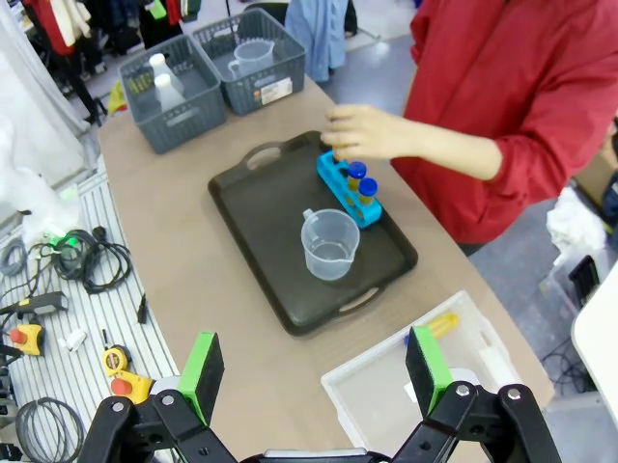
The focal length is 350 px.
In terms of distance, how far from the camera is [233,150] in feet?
2.62

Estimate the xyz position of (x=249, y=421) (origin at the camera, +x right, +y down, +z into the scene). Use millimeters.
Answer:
(-104, 318, 549)

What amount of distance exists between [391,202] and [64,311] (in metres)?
0.88

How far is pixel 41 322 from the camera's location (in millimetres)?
754

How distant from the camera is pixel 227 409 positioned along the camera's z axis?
1.832 ft

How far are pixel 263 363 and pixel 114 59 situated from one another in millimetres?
3001

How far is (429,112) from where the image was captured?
647mm

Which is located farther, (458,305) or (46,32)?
(46,32)

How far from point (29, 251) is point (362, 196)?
907 mm

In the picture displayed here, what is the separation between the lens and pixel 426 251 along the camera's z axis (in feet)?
2.22

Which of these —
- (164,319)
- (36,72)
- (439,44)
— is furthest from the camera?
(36,72)

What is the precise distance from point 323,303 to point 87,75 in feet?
9.78

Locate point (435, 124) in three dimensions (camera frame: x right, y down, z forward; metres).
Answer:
(0.254, -0.228, 0.650)

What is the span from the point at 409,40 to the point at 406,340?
8.578ft

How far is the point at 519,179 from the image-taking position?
479mm

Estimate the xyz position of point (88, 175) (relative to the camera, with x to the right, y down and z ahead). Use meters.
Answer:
(-1.376, -0.394, 1.861)

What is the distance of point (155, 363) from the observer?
72.7cm

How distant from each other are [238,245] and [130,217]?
0.29 meters

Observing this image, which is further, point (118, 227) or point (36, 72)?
point (36, 72)

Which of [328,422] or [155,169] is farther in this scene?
[155,169]

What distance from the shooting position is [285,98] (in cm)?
87.0

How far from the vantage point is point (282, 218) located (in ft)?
2.34

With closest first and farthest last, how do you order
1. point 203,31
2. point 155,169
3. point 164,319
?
point 164,319 < point 155,169 < point 203,31
